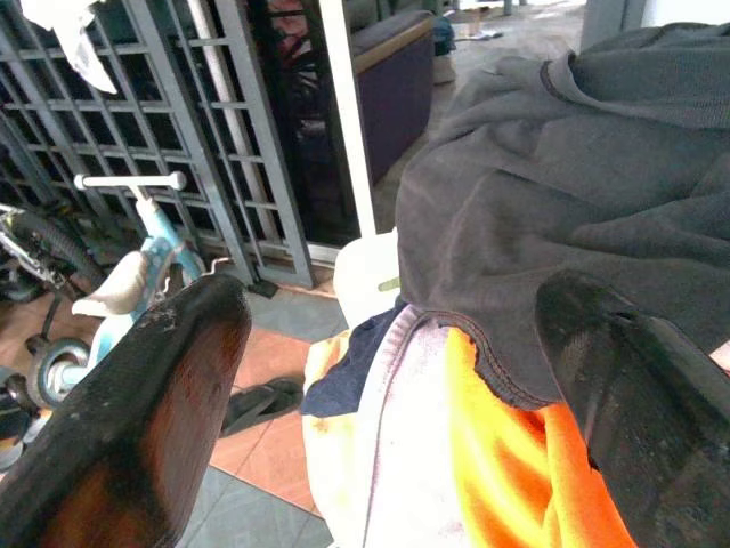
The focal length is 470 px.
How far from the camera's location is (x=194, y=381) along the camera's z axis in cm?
7.1

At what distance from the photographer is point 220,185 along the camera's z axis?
1.06m

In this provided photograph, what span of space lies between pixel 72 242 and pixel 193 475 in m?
1.19

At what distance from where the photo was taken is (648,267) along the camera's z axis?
0.472ft

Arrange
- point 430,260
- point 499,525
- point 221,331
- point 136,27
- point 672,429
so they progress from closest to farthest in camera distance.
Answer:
point 672,429 < point 221,331 < point 499,525 < point 430,260 < point 136,27

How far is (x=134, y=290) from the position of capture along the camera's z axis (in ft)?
3.23

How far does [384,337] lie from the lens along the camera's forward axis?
0.21 metres

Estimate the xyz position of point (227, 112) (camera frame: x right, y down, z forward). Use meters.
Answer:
(-0.305, -0.347, 0.989)

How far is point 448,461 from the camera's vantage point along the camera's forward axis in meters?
0.18

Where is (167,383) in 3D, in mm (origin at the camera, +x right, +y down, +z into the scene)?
(-28, 15, 63)

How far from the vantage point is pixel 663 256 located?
5.82 inches

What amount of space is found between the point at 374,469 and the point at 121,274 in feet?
3.13

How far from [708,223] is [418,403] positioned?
12.5 cm

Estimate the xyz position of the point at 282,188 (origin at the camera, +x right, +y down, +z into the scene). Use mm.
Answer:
(-192, -186, 1023)

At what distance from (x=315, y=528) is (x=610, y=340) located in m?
0.86

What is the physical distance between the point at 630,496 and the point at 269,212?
1079 mm

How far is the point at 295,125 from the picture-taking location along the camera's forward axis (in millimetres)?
1067

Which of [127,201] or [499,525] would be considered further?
[127,201]

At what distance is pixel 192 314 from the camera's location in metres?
0.07

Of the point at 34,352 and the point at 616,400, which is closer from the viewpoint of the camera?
the point at 616,400

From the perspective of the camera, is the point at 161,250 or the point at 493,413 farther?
the point at 161,250

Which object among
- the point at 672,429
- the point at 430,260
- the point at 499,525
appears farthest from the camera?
the point at 430,260

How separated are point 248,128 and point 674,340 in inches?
40.91
